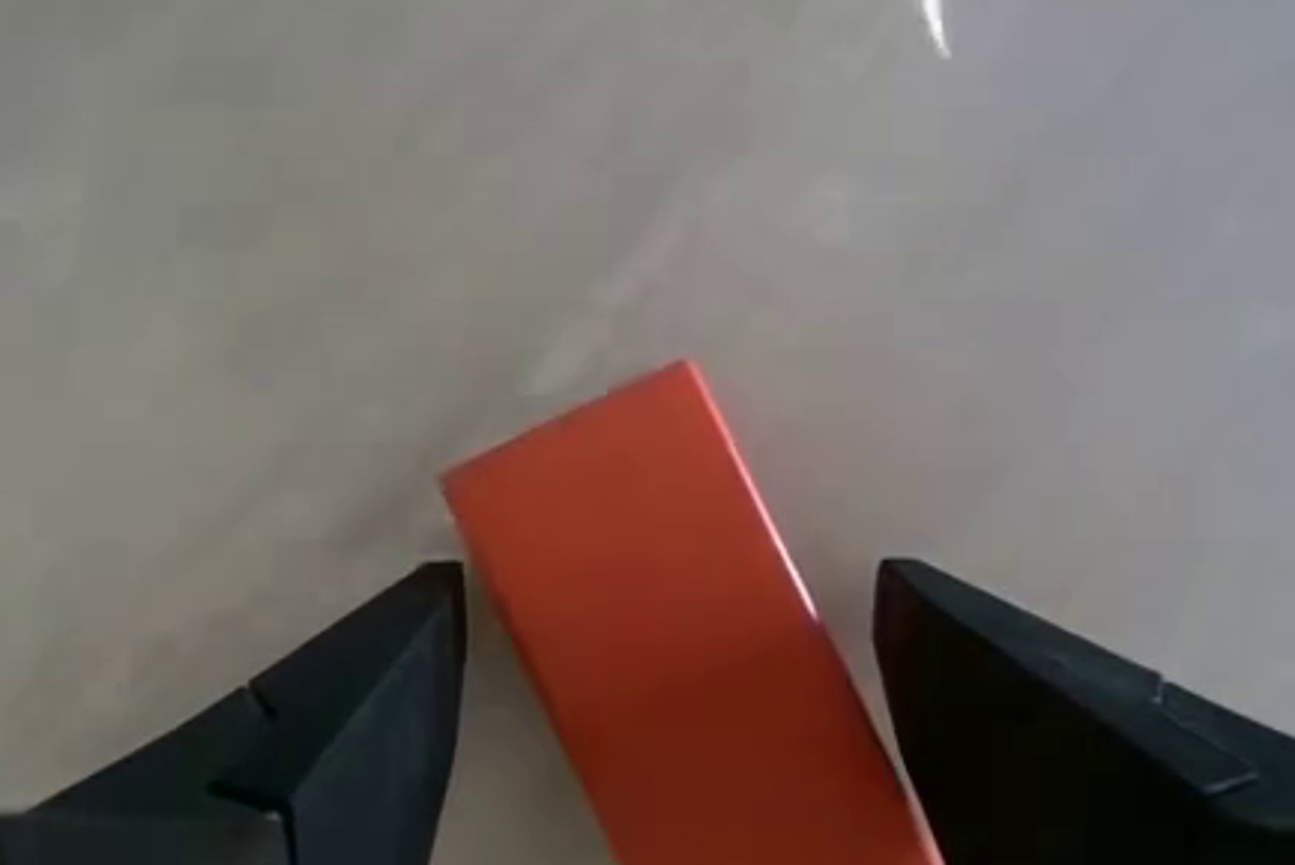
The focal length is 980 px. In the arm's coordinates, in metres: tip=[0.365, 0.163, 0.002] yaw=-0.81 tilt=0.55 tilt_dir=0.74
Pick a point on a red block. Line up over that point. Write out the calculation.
Red block: at (680, 698)
Where the gripper would land: (694, 612)
Gap right in the image ≈ -0.003 m
Gap up in the image ≈ -0.008 m
Image right, in the arm's axes = (cos(yaw), sin(yaw)) = (cos(-0.81), sin(-0.81)) = (0.689, -0.724)
Image up, in the arm's axes = (-sin(yaw), cos(yaw)) = (0.724, 0.689)
Move = gap right × image right + gap up × image up = -0.003 × (0.689, -0.724) + (-0.008) × (0.724, 0.689) = (-0.008, -0.003) m
Target = tip + move = (0.365, 0.163) + (-0.008, -0.003) = (0.357, 0.160) m
Length of the move = √((-0.008)² + (-0.003)²) = 0.009 m
Lined up before moving (within 0.02 m)? 0.009 < 0.02, so yes
